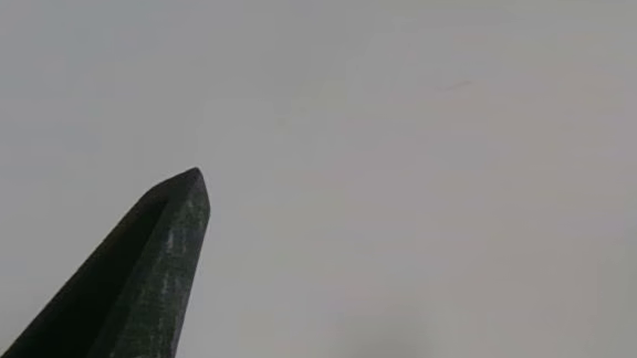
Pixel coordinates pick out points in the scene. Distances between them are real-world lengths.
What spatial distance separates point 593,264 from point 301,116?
13.8 cm

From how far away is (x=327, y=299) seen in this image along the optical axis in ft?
0.873

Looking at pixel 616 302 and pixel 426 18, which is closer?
pixel 616 302

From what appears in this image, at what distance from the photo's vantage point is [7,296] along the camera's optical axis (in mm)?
292

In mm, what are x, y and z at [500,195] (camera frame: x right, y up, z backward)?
(73, -6, -277)

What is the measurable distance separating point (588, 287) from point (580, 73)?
0.103 meters

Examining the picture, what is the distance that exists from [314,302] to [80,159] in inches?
5.00

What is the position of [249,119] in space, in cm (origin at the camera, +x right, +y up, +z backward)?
(-2.8, 2.5, -31.9)

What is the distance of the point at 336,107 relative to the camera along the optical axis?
31.5 centimetres

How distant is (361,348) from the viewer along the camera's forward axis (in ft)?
0.831

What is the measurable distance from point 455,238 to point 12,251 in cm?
17.7

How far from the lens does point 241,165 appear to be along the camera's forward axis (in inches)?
12.09

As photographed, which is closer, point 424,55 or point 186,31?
point 424,55

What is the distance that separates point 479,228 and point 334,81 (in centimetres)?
9.8

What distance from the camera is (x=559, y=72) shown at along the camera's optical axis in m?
0.305

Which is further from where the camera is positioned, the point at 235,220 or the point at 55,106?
the point at 55,106

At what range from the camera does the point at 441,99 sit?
308mm

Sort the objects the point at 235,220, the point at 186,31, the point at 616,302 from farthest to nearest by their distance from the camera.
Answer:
the point at 186,31
the point at 235,220
the point at 616,302

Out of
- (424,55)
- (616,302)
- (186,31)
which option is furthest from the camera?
(186,31)

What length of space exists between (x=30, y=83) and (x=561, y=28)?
24.7 centimetres

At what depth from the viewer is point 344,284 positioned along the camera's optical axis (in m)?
0.268

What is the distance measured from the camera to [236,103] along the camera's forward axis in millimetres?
326

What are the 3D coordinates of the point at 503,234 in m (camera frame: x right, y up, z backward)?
(0.072, -0.021, -0.267)
